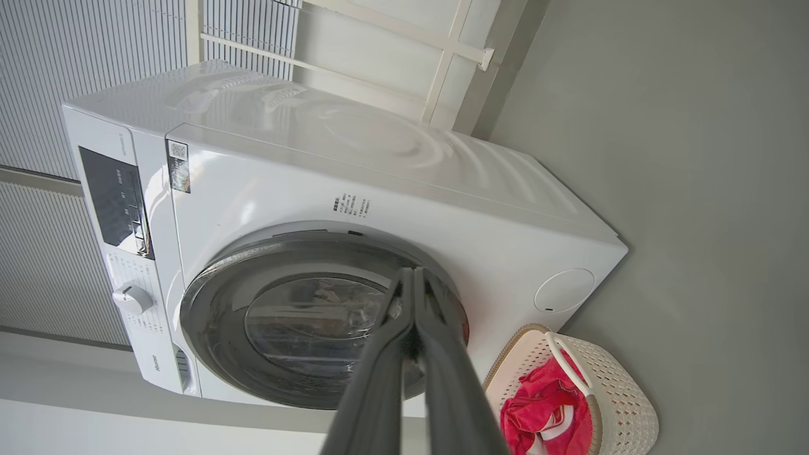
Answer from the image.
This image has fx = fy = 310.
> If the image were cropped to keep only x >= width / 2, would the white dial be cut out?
yes
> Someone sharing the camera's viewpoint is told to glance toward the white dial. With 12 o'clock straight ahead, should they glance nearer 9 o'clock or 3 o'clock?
9 o'clock
